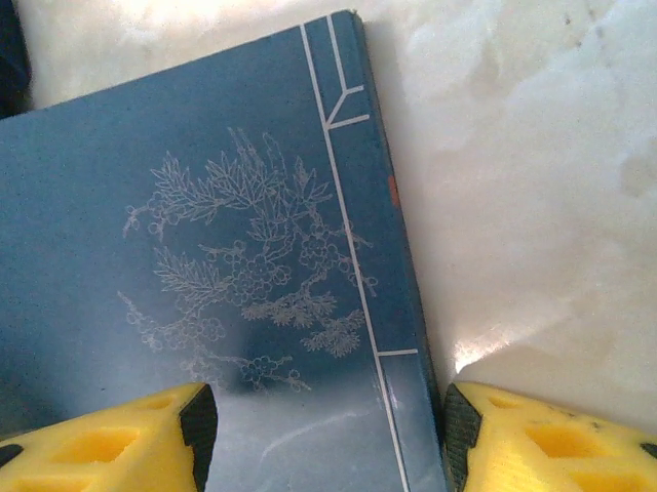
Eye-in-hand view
### So how far away from us is the flowered cover at [236, 236] in this picture? Reply in plain English.
Somewhere near 90 millimeters.

### Check whether the distance from the camera to the spot at [572, 275] exceeds 32 millimeters. (yes/no)
Yes

### So how far away from us is the spot at [144, 423] in this picture? Reply in plain English.
I'd estimate 71 millimeters.

